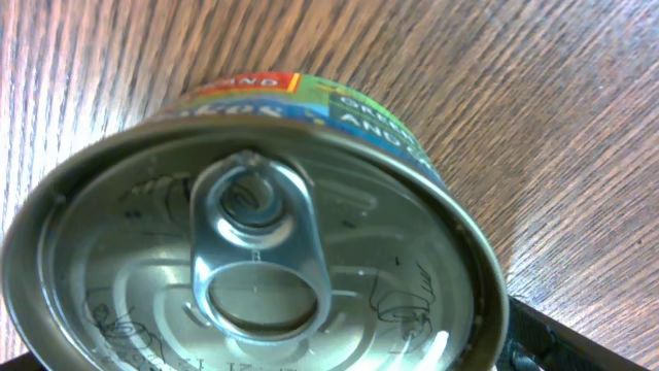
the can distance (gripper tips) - 4.7 centimeters
